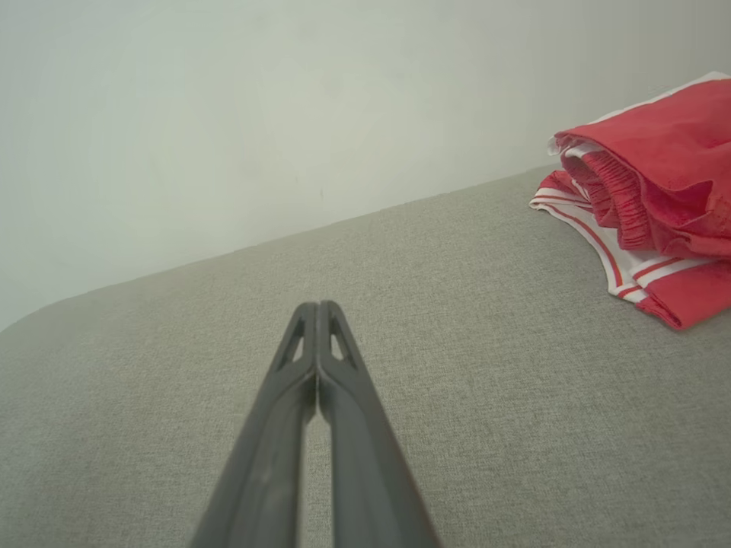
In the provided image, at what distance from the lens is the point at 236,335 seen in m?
0.32

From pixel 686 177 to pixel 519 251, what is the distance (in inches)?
4.48

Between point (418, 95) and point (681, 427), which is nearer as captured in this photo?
point (681, 427)

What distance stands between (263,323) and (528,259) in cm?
22.3

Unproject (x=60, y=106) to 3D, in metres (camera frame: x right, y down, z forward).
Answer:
(-0.513, -0.284, 0.593)

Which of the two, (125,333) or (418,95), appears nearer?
(125,333)

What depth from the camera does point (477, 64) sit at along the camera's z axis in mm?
557

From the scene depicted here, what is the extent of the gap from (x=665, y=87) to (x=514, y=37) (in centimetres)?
22.6

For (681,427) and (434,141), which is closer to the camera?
(681,427)

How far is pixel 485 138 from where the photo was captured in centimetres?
60.2

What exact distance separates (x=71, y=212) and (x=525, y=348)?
82.3 cm

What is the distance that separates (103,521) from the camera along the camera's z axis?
204mm

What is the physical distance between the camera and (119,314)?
0.43 meters

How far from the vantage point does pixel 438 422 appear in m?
0.21

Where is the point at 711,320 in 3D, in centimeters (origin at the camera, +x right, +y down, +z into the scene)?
(19.1, 2.6, 21.6)

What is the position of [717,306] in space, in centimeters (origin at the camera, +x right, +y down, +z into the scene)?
(19.0, 1.8, 21.2)

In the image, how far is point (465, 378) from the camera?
0.738ft

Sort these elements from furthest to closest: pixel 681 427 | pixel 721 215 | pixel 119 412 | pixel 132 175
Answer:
1. pixel 132 175
2. pixel 119 412
3. pixel 721 215
4. pixel 681 427

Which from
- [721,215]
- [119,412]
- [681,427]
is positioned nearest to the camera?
[681,427]

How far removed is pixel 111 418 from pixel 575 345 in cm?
33.6

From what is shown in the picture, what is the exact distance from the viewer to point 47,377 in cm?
34.8

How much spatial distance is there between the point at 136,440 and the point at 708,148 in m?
0.42

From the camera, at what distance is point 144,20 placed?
534 millimetres
